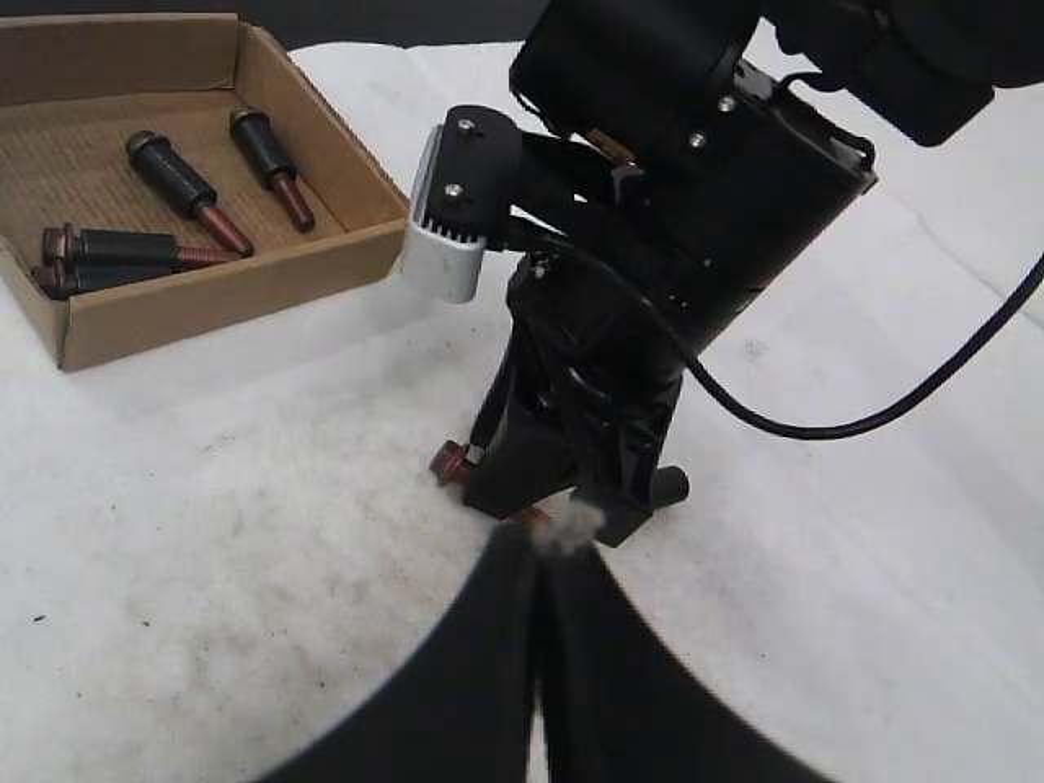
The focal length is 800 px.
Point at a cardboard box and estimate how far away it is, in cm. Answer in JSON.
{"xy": [85, 80], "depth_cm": 38.0}
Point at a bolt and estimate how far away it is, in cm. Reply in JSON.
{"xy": [252, 131], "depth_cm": 39.7}
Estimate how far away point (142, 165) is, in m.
0.361
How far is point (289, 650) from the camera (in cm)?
27.0
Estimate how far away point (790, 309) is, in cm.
53.6
